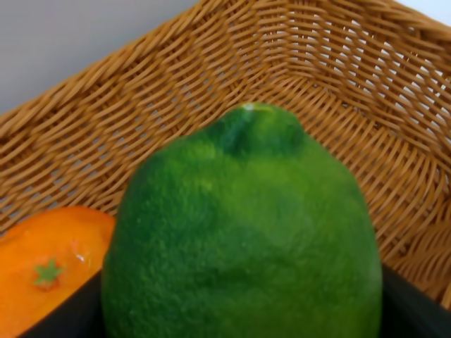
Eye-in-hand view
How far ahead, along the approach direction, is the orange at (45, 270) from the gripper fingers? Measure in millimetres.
15 mm forward.
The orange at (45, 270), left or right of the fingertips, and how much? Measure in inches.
For the orange at (45, 270): 2.5 in to the left.
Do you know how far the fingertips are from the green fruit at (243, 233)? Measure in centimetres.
Looks like 5.6 cm.
